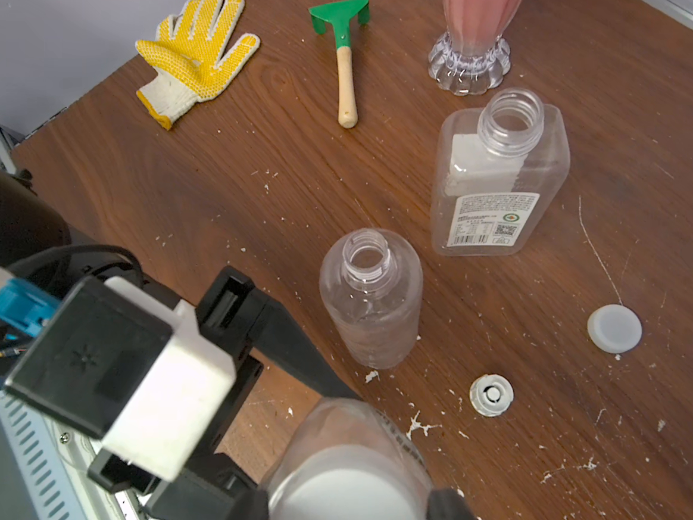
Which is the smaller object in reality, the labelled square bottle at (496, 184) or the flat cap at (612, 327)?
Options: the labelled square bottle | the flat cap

the flat cap

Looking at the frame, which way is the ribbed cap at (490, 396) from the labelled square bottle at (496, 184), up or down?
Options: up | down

down

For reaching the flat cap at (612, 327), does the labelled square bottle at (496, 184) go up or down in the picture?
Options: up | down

down

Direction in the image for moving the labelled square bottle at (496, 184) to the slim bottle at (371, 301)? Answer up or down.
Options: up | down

down

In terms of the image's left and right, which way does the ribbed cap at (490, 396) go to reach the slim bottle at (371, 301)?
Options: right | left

left

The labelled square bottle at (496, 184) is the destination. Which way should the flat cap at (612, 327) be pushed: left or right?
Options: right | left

left

